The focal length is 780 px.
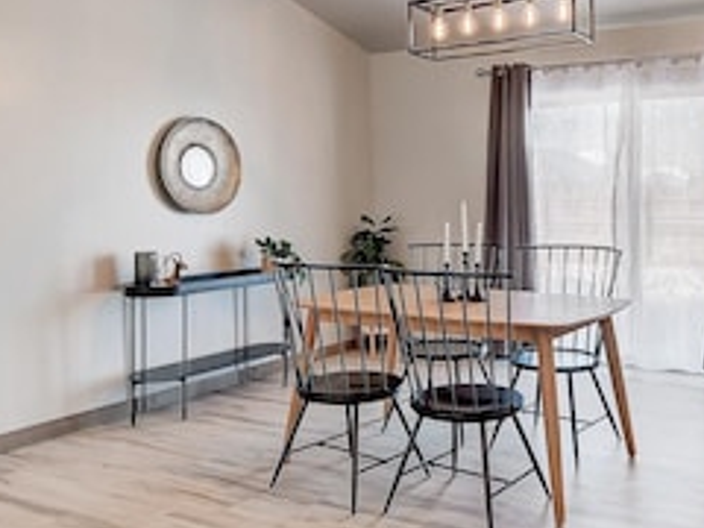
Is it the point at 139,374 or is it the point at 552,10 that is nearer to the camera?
the point at 552,10

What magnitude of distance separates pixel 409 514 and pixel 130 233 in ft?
7.66

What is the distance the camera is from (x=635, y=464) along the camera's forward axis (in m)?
3.32

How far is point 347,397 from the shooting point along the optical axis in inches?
123

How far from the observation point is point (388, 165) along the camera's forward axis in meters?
6.25

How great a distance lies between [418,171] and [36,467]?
10.9 ft

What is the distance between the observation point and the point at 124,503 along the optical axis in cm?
337

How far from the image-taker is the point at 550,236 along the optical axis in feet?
17.5

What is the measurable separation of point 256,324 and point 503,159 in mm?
2005

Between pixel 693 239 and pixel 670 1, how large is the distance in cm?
151

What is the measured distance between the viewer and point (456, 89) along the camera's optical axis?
5.76m

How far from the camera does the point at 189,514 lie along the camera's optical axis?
321 centimetres

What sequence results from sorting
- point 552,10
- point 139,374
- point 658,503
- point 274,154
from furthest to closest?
1. point 274,154
2. point 139,374
3. point 552,10
4. point 658,503

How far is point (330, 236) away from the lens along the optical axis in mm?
5979

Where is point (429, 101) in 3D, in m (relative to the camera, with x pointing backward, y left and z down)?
(-5.94, -0.63, -1.28)

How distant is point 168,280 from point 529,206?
241 centimetres

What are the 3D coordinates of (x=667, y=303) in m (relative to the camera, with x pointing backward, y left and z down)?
(-4.83, -2.07, 0.26)

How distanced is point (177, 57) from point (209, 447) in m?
2.23

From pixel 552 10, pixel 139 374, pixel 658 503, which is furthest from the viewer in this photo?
pixel 139 374

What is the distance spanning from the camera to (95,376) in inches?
175

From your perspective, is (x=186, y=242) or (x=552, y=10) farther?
(x=186, y=242)

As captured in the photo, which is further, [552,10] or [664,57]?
[664,57]

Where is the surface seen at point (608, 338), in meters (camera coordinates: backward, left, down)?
(-3.30, -1.14, 0.32)
